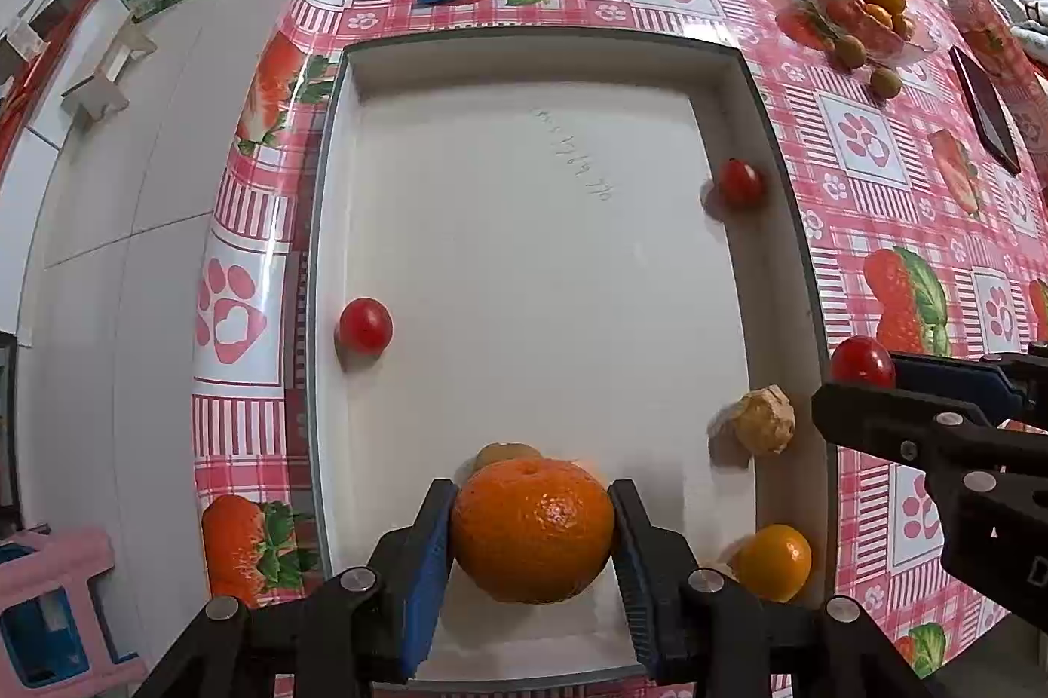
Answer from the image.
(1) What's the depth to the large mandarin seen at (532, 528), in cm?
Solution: 9.7 cm
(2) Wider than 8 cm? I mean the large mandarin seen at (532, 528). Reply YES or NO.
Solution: NO
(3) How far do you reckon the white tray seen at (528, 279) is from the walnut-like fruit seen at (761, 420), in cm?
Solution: 11.8 cm
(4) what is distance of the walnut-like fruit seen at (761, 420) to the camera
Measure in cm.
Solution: 18.0 cm
